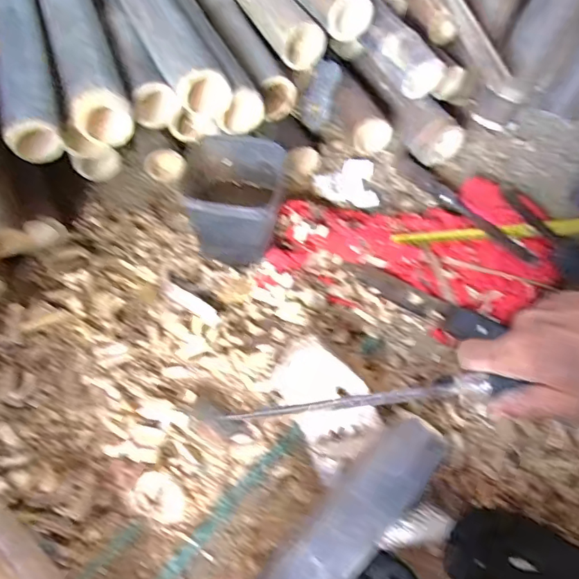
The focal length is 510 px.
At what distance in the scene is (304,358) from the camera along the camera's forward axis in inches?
20.36

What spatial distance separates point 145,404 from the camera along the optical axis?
1.794 feet

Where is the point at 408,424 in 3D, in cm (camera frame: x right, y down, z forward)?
(10.1, 11.5, 43.5)

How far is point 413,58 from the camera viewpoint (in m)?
0.602

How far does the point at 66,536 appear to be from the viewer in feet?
1.581

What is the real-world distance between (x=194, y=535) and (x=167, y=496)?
45 mm

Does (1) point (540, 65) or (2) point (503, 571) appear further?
(1) point (540, 65)

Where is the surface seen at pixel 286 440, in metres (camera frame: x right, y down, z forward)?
(-0.003, 0.156, 0.525)

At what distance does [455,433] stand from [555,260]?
25.7cm

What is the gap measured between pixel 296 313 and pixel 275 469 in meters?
0.180

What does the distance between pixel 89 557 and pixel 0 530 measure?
83mm

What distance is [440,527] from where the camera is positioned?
0.441 m

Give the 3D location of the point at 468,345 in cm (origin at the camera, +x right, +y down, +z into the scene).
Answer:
(13.3, 4.2, 37.8)

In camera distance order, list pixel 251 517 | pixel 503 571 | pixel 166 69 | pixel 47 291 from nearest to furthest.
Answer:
pixel 503 571 < pixel 251 517 < pixel 166 69 < pixel 47 291

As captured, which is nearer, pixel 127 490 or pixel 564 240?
pixel 127 490

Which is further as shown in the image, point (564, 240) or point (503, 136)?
point (503, 136)

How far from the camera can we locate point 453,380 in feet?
1.286

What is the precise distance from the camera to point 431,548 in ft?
1.452

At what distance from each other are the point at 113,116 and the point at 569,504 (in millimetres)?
602

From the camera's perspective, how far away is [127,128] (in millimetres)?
547

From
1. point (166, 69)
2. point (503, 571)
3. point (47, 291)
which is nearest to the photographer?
point (503, 571)

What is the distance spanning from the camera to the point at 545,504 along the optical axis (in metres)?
0.495

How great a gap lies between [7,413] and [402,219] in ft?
1.710
